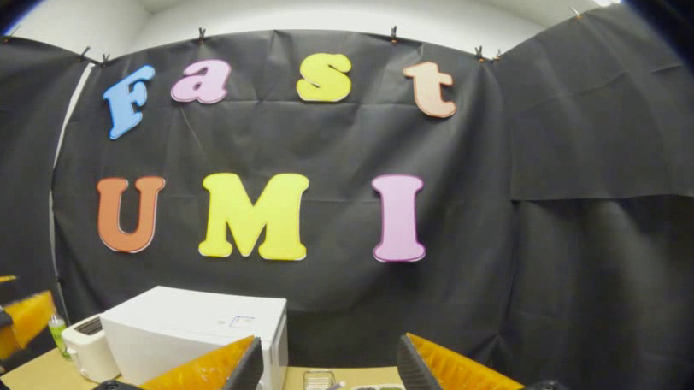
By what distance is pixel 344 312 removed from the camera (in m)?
0.793

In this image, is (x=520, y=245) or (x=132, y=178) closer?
(x=132, y=178)

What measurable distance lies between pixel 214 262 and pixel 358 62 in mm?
964

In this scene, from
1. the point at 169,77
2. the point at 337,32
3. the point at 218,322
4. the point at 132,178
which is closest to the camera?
the point at 218,322

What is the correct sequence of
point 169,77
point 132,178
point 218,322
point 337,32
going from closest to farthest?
point 218,322 → point 132,178 → point 169,77 → point 337,32

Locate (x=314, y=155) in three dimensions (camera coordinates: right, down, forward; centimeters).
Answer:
(-10.2, -14.8, 87.5)

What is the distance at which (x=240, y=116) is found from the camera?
0.860 m

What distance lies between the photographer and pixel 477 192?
891 mm

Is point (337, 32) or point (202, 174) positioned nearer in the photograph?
point (202, 174)

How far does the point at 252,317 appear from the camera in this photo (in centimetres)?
51.7

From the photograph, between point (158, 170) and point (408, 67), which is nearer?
point (158, 170)

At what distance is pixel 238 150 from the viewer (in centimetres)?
84.5

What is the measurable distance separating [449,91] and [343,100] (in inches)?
16.58

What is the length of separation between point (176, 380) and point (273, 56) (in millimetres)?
1111

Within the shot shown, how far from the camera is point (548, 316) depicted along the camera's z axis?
627 millimetres

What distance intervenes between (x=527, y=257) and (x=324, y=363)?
832 millimetres

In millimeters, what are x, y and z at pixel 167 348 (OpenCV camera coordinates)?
(-347, 323, 358)

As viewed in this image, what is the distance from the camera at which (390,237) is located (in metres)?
0.844

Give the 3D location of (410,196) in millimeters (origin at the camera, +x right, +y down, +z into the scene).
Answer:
(206, 1, 868)

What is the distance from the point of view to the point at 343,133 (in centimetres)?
89.3

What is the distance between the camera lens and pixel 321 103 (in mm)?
900

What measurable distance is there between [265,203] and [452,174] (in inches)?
24.78

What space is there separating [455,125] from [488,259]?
1.808ft
